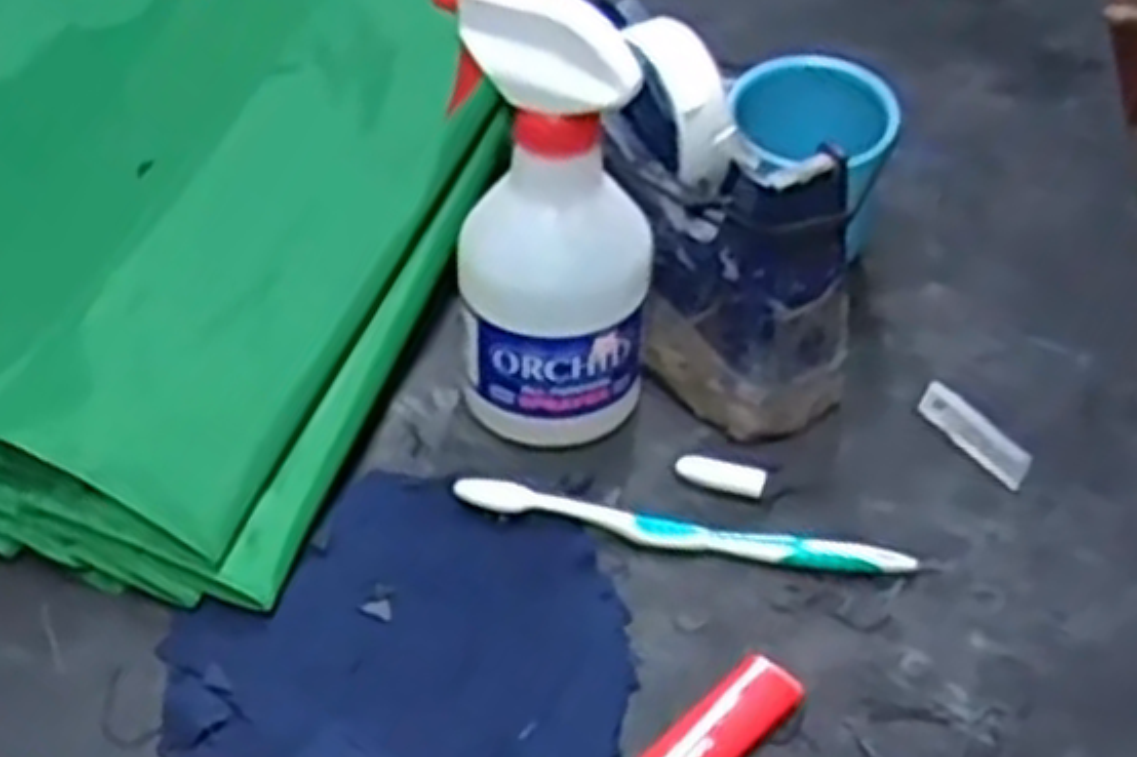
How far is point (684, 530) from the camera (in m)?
0.562
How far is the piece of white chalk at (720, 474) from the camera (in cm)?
59.1
